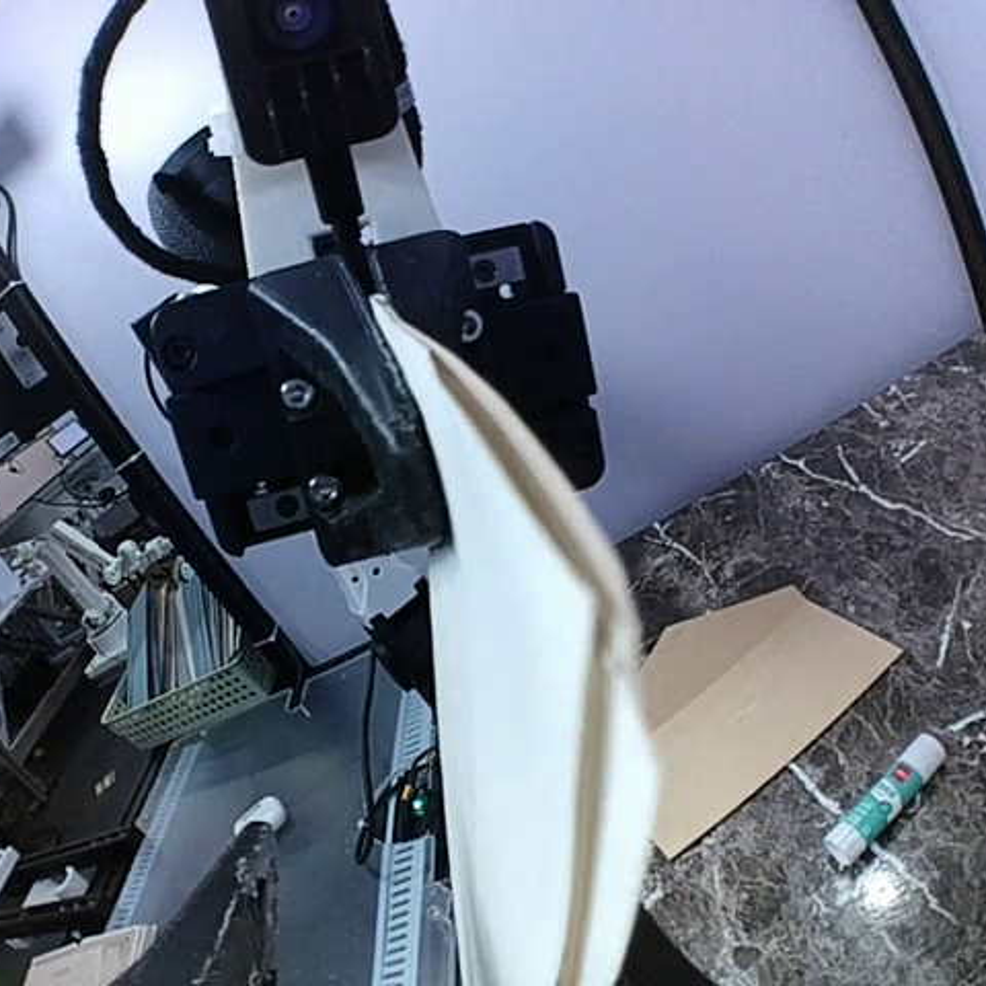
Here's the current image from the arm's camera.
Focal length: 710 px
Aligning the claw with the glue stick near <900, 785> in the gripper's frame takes 27.9 cm to the right and 19.5 cm down.
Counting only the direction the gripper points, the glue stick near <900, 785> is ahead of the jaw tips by 14.7 cm.
